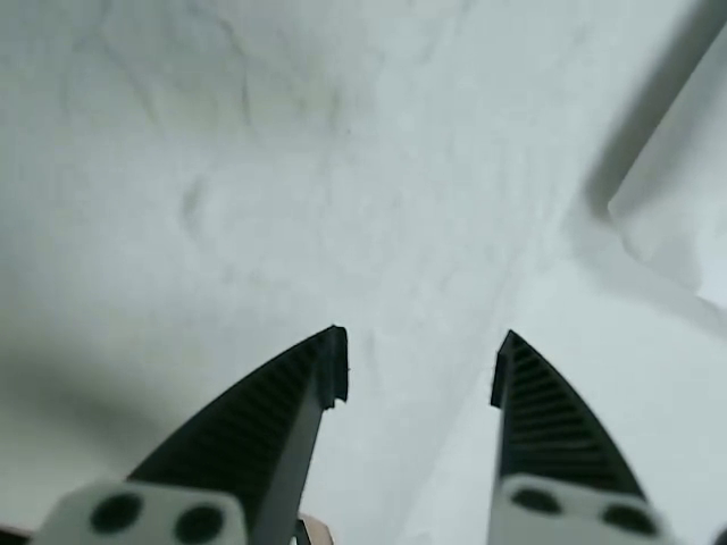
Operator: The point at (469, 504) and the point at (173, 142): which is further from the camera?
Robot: the point at (469, 504)
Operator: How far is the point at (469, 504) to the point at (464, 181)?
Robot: approximately 15.3 centimeters
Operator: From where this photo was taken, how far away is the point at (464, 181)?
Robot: approximately 19.5 centimeters
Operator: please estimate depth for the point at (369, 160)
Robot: approximately 19.3 centimeters
